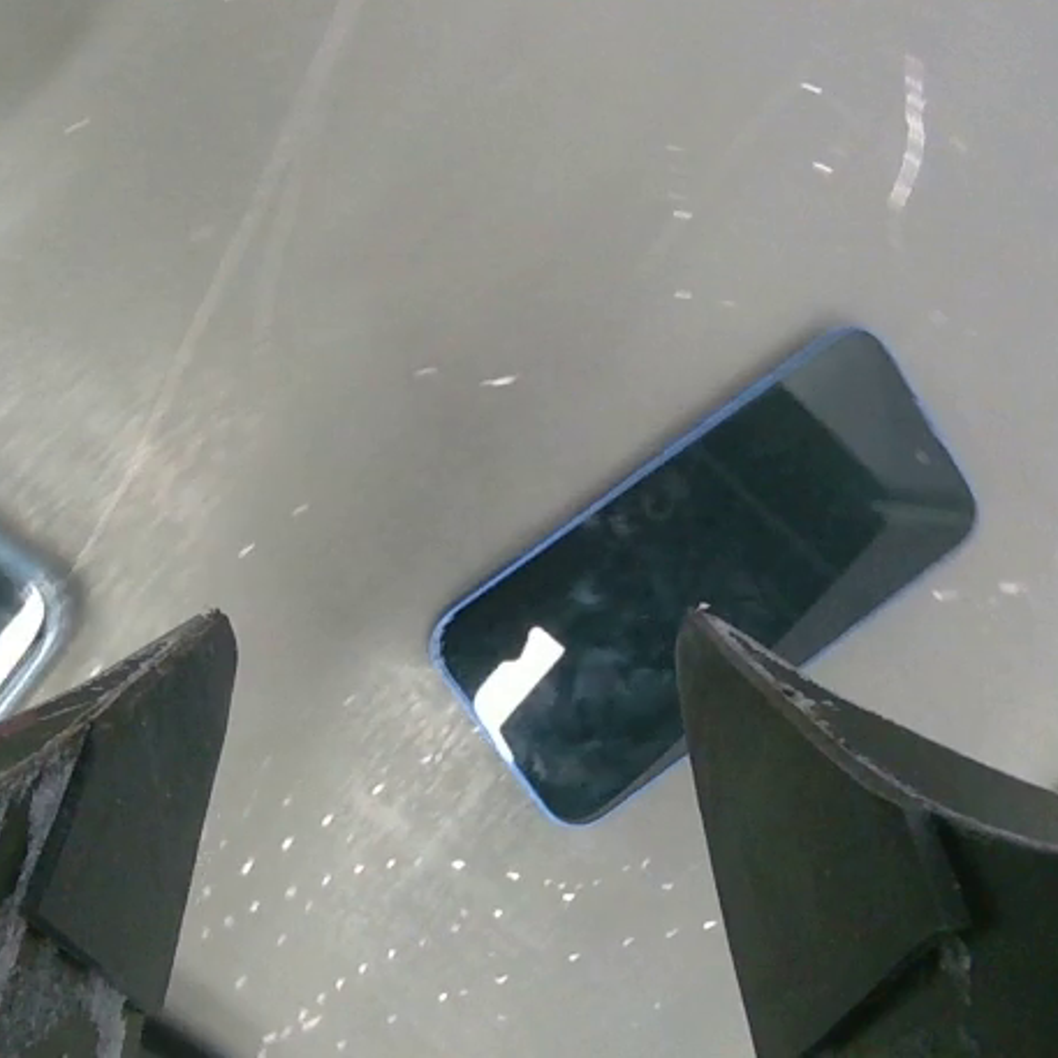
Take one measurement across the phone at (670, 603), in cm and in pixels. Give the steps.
True size ≈ 14.7 cm
Opposite edges: (491, 738), (922, 415)
Size in pixels = √((922 − 491)² + (738 − 415)²) = 539 px
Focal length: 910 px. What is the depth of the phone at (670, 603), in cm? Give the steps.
Distance from the camera = focal length × true size ÷ size in pixels = 910 × 14.7 ÷ 539 = 24.8 cm
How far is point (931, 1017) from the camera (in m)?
0.069
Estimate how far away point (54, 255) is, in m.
0.213
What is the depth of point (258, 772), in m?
0.233
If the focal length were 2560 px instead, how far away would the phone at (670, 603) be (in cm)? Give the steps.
Distance from the camera = focal length × true size ÷ size in pixels = 2560 × 14.7 ÷ 539 = 69.8 cm
